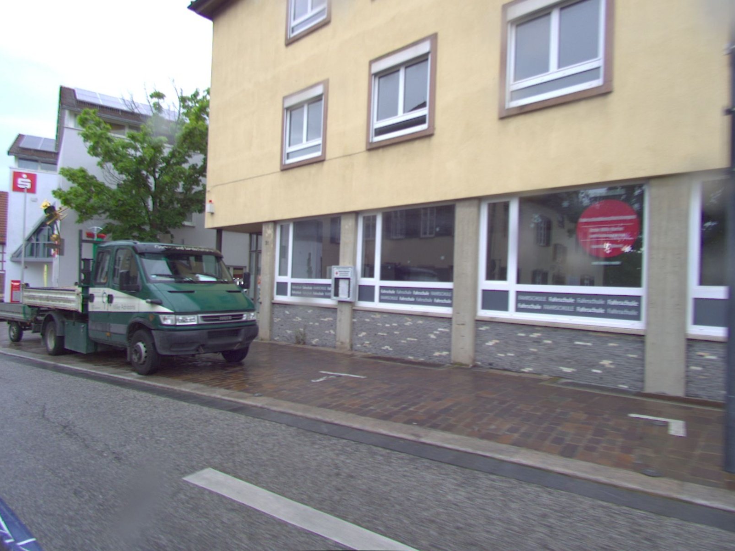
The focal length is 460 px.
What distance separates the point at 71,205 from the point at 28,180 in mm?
14833

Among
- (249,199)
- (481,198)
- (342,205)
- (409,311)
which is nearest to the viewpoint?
(481,198)

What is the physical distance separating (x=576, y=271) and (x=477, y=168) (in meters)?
6.69

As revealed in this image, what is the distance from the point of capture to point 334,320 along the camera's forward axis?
35.1 ft

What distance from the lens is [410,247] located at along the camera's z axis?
17.2 meters

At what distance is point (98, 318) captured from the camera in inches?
324

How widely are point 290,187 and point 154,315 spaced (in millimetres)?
5698

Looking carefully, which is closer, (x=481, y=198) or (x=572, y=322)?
(x=572, y=322)

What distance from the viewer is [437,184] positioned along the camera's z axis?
8.80 metres

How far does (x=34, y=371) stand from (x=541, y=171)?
30.5ft

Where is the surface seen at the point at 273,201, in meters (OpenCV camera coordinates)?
(-2.55, -1.95, 12.29)

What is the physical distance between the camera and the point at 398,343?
945 centimetres

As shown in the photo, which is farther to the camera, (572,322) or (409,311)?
(409,311)

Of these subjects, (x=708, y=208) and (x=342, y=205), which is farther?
(x=342, y=205)

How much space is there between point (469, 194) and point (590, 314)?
2.80 meters

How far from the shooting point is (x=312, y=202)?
1118 cm

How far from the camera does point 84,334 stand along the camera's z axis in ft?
28.2

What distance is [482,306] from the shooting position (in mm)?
8311

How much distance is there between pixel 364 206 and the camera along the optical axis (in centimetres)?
998

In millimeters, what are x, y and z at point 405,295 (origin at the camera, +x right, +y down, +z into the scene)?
(775, 399, 9435)

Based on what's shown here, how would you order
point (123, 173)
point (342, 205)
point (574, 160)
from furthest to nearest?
point (123, 173) > point (342, 205) > point (574, 160)

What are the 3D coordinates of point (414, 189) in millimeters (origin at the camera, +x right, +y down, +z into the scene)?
(933, -1660, 9129)

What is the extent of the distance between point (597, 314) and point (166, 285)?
22.1 ft
